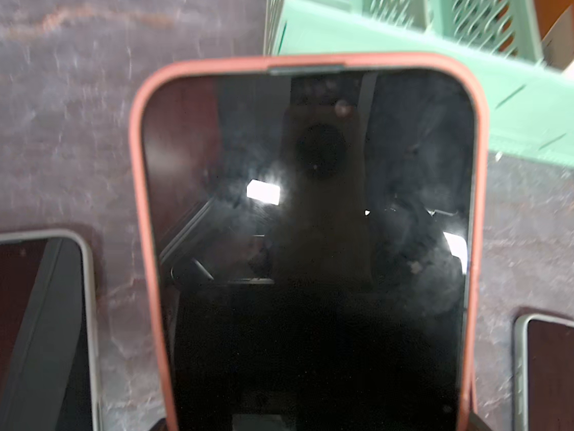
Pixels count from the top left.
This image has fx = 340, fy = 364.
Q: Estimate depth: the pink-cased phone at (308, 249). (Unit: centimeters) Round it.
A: It's 8 cm away.
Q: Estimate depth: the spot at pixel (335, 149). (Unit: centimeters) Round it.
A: It's 7 cm away.
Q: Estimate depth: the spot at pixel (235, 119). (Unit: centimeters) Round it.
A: It's 7 cm away.
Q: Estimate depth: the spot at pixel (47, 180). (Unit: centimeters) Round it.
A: It's 21 cm away.
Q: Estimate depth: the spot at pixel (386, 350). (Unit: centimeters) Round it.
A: It's 8 cm away.
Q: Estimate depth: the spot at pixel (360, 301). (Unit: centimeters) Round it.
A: It's 8 cm away.
